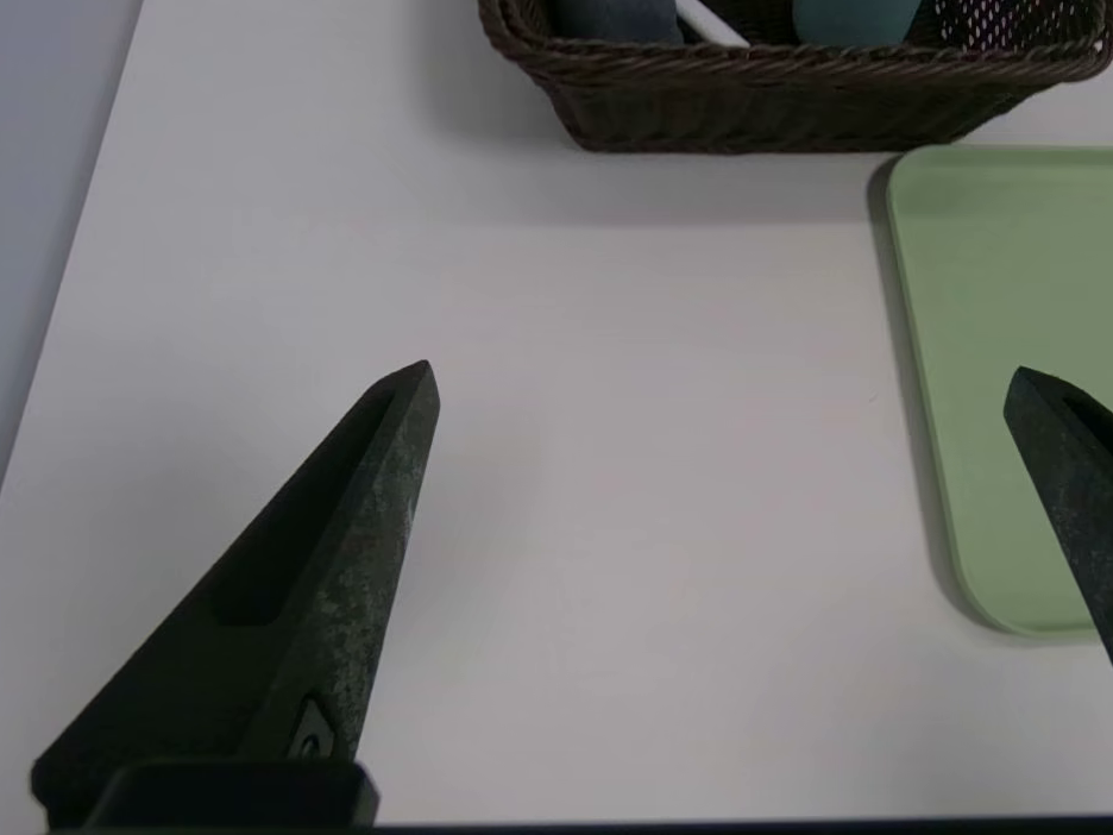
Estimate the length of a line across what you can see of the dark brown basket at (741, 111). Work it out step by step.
True span: about 26.4 cm
Opposite edges: (520, 66), (1106, 66)
Apparent span = 1106 - 520 = 586 px
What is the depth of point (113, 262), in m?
0.384
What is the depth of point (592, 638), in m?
0.328
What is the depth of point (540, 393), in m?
0.371
